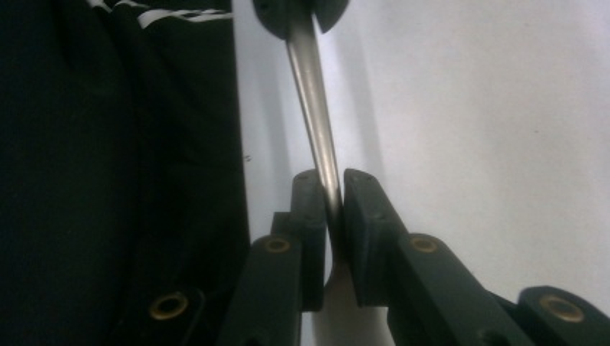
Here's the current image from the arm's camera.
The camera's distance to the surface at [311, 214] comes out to 7.9 cm.
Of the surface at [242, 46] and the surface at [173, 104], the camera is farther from the surface at [173, 104].
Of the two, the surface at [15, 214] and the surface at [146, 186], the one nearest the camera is the surface at [15, 214].
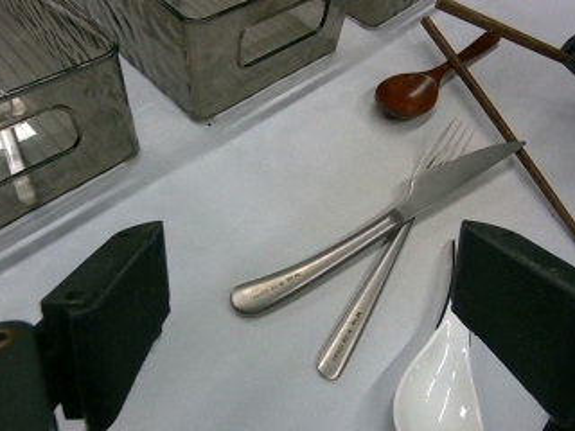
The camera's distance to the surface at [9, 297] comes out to 19.2 cm.
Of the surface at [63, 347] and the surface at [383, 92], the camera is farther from the surface at [383, 92].
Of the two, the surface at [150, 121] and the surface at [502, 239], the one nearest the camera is the surface at [502, 239].
